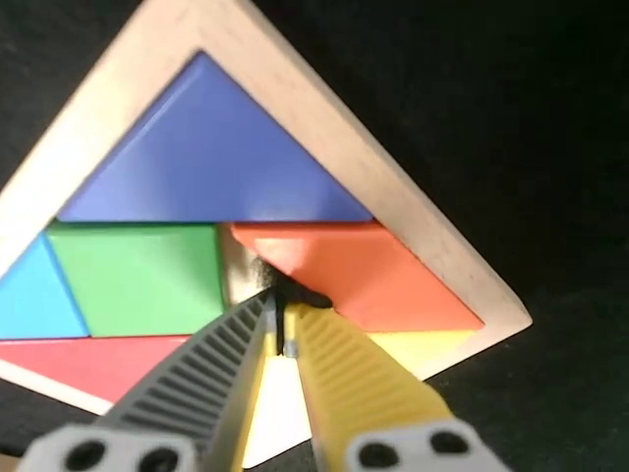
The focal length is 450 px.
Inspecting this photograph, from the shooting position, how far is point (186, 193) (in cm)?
9.2

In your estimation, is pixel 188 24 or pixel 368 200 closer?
pixel 188 24

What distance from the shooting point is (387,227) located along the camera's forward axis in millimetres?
100

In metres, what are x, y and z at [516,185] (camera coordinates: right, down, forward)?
(0.047, -0.010, 0.099)

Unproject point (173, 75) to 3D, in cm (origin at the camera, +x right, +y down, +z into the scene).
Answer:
(-2.2, -2.6, 7.7)

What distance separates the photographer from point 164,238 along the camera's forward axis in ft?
0.328

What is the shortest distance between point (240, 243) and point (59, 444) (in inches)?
2.10

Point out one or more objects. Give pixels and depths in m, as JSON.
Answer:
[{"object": "light blue triangle", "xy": [30, 304], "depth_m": 0.111}, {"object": "green square", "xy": [138, 274], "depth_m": 0.107}, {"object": "big blue triangle", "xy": [217, 156], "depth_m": 0.087}, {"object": "square wooden tray", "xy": [413, 226], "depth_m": 0.101}]

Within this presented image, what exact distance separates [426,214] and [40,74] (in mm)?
80

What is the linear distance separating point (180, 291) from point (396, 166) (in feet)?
0.198

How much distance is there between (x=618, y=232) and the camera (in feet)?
0.362

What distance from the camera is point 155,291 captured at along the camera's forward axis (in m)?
0.111

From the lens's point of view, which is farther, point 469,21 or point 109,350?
point 109,350

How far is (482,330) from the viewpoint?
0.127m

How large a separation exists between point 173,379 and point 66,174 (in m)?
0.045

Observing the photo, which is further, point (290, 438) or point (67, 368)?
point (290, 438)

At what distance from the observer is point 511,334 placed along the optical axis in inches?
5.31

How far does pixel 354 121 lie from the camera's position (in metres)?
0.086
